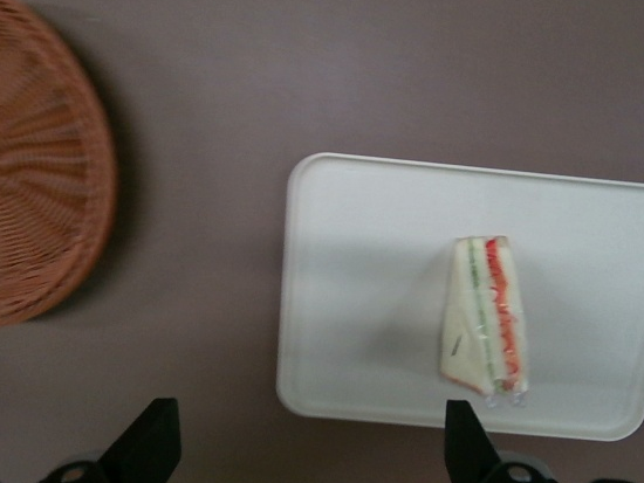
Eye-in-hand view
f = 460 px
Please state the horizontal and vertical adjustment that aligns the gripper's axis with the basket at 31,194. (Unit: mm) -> The alignment correction needed for the basket at 31,194 in the gripper's frame is 280mm to the left and 69mm up.
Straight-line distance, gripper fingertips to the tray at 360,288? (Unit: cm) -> I estimate 28.2cm.
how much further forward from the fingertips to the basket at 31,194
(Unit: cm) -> The basket at 31,194: 26.9cm.
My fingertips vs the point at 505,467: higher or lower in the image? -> In the image, the fingertips appear higher than the point at 505,467.
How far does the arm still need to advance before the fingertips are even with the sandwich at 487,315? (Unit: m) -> That'd be 0.220m.
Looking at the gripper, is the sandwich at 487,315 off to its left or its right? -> The sandwich at 487,315? right.
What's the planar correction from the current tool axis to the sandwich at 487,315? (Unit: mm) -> It's 131mm to the right and 32mm down in the gripper's frame.
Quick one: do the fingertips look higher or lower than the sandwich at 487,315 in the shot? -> The fingertips are lower in the shot.
